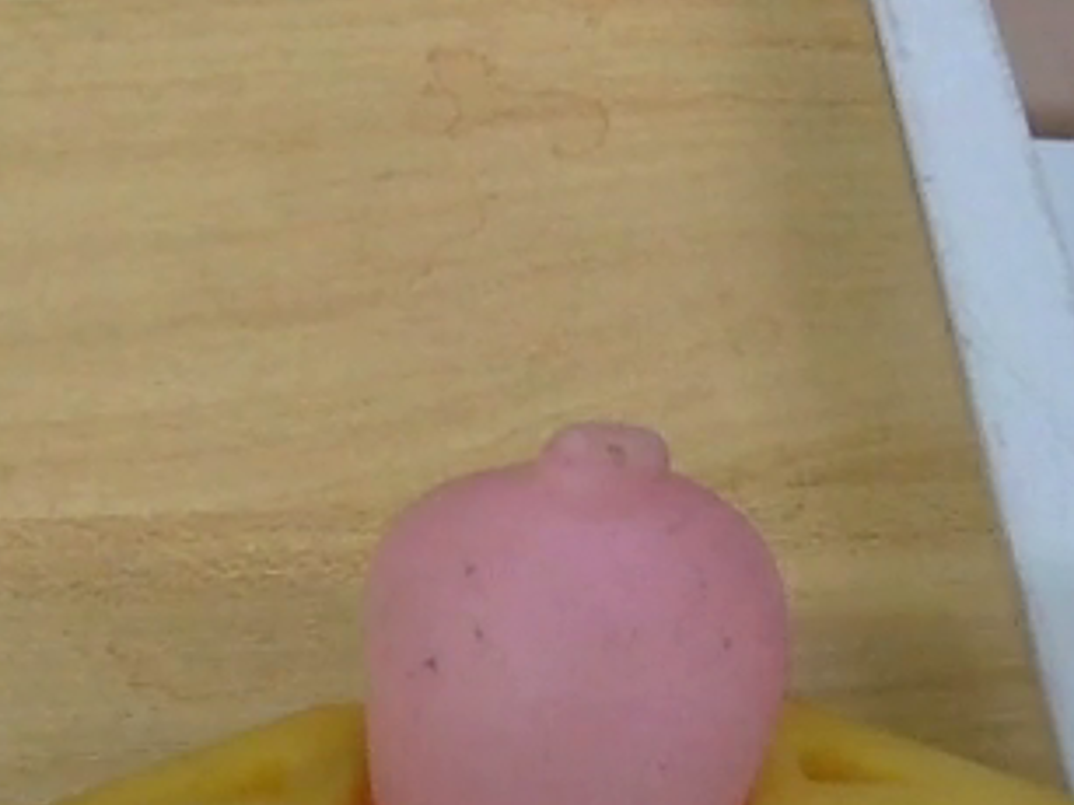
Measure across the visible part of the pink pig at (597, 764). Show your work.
Real size: about 2.2 cm
Opposite edges: (369, 748), (753, 775)
Size in the image = sqrt((753 - 369)^2 + (775 - 748)^2) = 385 px
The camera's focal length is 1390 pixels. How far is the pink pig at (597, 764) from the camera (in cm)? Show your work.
Distance = focal length * real size / size in the image = 1390 * 2.2 / 385 = 7.9 cm
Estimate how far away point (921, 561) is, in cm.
13.5
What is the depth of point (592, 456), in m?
0.09
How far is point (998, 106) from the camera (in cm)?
13.3
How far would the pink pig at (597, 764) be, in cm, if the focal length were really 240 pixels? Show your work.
Distance = focal length * real size / size in the image = 240 * 2.2 / 385 = 1.4 cm
